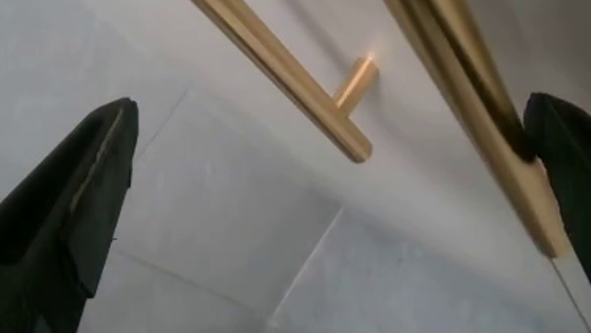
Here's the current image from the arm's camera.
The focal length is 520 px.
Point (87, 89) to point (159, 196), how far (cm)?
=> The distance is about 16.9 cm.
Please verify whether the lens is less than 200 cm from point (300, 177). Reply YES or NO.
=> YES
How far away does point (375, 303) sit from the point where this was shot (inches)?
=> That's 31.4 in.
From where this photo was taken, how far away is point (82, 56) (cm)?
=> About 52.3 cm.
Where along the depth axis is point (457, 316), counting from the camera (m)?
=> 0.724 m from the camera.
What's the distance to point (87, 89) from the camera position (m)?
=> 0.540 m, roughly.
